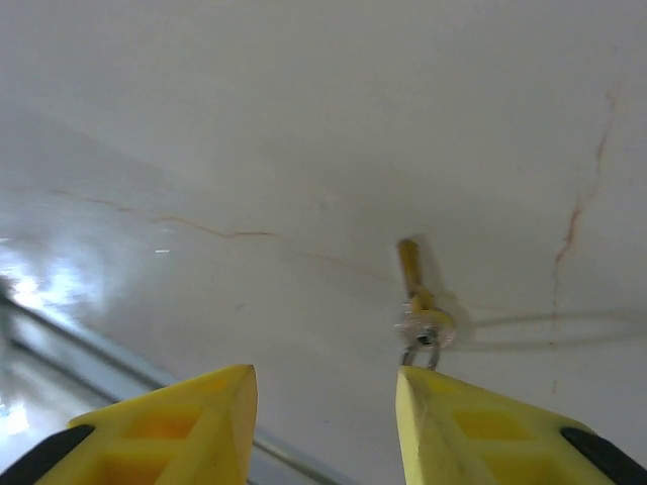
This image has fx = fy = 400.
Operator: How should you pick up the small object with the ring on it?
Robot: Pinch it gently with the fingertips.
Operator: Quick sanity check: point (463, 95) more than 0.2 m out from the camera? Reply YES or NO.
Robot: NO
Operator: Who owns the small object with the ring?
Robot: I can't tell from the photo.
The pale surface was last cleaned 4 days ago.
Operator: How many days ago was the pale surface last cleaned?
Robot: 4 days ago.
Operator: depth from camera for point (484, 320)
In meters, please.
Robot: 0.104 m
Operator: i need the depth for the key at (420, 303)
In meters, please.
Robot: 0.109 m
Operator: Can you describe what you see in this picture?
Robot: A small brass-coloured object that looks like a key with a metal ring lies on a pale, shiny surface with thin reddish-brown lines, with my yellow gripper fingers in front and a metal edge at the lower left.
